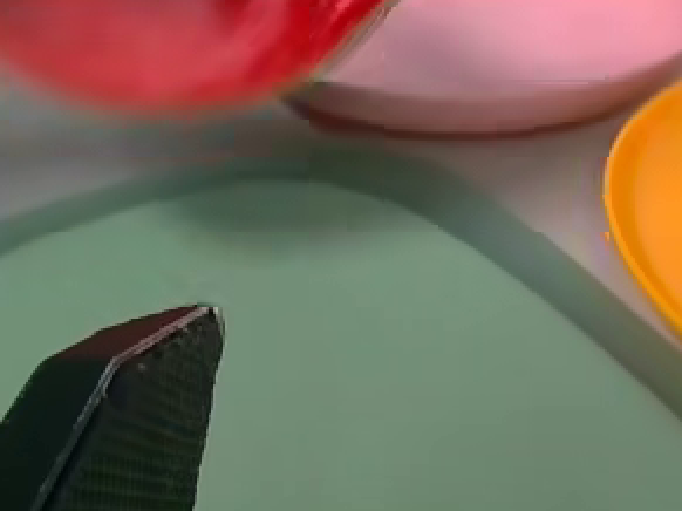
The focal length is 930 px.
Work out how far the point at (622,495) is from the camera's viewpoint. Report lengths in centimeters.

About 18.4 cm.

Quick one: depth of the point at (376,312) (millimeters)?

About 238 mm.

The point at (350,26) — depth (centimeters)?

About 23.4 cm.

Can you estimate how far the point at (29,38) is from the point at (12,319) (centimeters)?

About 7.2 cm.

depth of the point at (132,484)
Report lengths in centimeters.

About 7.7 cm.

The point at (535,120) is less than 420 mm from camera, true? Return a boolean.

True

